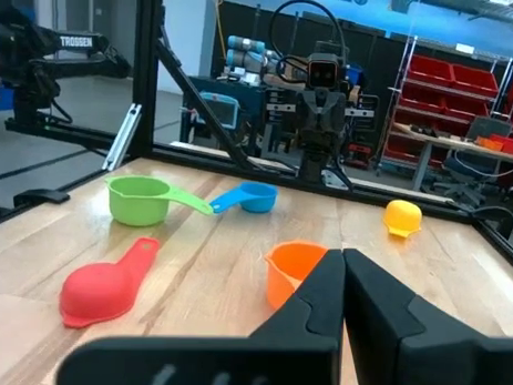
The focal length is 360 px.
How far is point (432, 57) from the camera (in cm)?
419.3
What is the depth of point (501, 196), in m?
3.797
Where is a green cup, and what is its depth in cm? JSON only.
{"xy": [134, 205], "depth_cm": 45.2}
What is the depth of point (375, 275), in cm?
8.5
